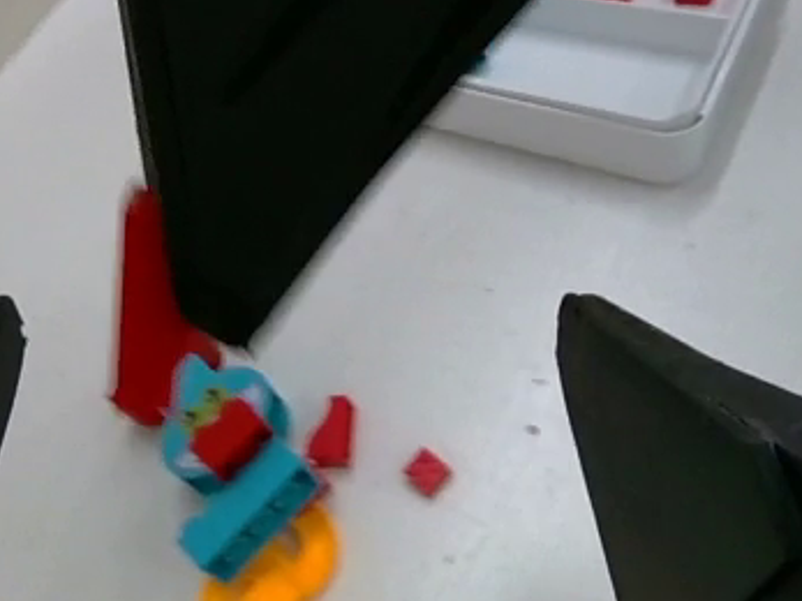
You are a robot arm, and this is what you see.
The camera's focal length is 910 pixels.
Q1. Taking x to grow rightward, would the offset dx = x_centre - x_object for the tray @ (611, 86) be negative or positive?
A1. negative

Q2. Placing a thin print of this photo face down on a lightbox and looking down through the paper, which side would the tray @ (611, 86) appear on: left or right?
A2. left

